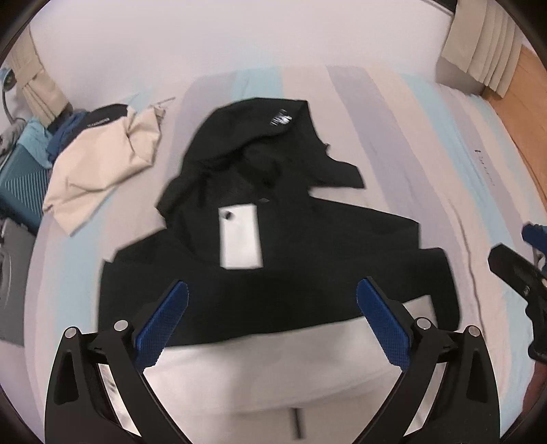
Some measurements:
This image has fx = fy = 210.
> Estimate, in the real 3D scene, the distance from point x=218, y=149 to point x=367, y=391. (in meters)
0.454 metres.
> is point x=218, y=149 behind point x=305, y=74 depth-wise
Nope.
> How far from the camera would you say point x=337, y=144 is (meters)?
0.408 metres.
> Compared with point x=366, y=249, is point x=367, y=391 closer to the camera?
Yep.
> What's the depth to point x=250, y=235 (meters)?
0.309 metres.
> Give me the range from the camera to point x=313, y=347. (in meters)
0.234 metres.
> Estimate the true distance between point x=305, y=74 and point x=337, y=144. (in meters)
0.310 metres.
